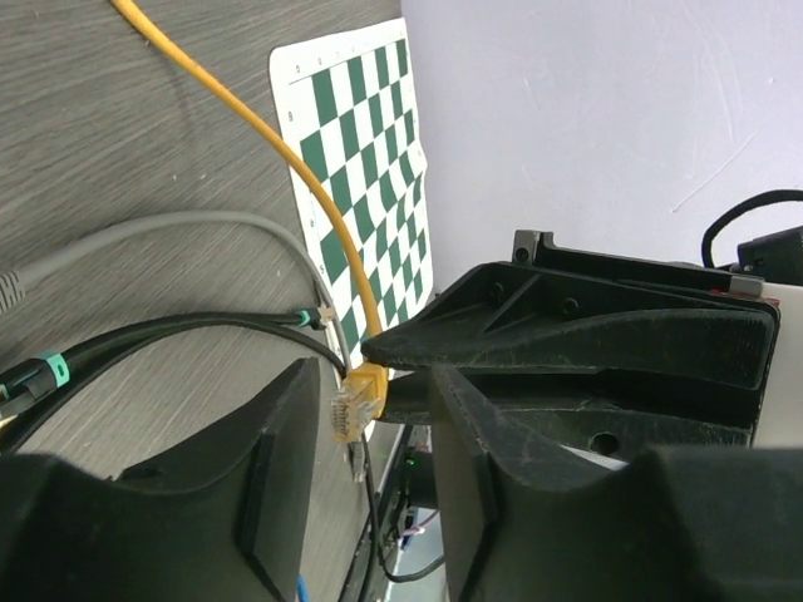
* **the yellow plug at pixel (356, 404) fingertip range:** 10 mm
